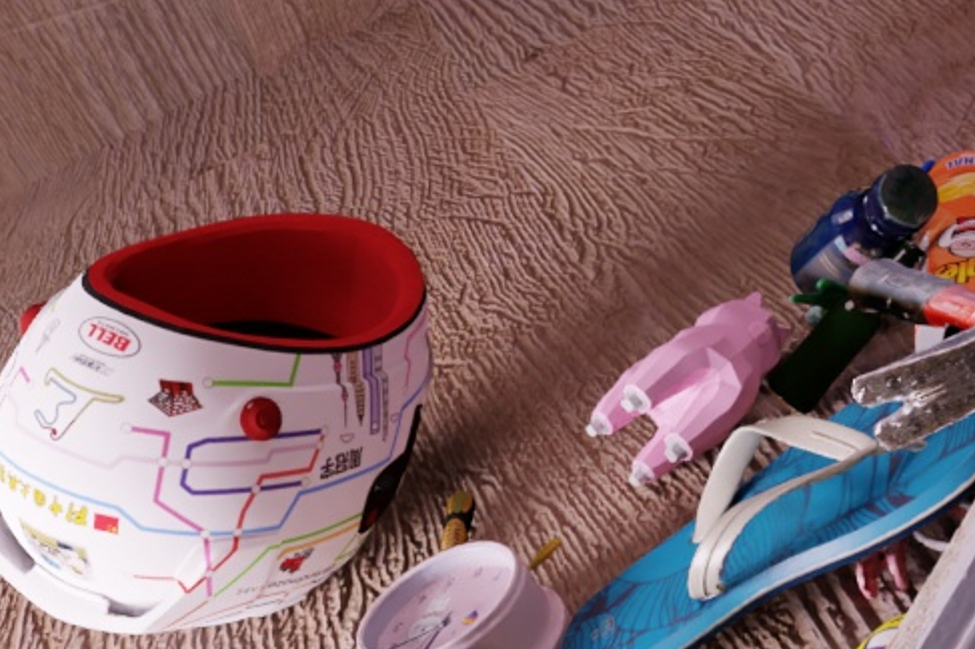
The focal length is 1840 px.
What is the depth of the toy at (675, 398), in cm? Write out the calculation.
Opposite edges: (594, 436), (768, 308)
Physical size: about 13.4 cm
Size in pixels = sqrt((768 - 594)^2 + (436 - 308)^2) = 216 px
Depth = focal length * physical size / size in pixels = 1840 * 13.4 / 216 = 114.1 cm
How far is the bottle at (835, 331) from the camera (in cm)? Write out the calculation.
Opposite edges: (914, 247), (785, 404)
Physical size: about 12.4 cm
Size in pixels = sqrt((914 - 785)^2 + (404 - 247)^2) = 203 px
Depth = focal length * physical size / size in pixels = 1840 * 12.4 / 203 = 112.4 cm
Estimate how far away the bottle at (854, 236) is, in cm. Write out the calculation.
Opposite edges: (791, 274), (935, 185)
Physical size: about 10.8 cm
Size in pixels = sqrt((935 - 791)^2 + (274 - 185)^2) = 169 px
Depth = focal length * physical size / size in pixels = 1840 * 10.8 / 169 = 117.6 cm
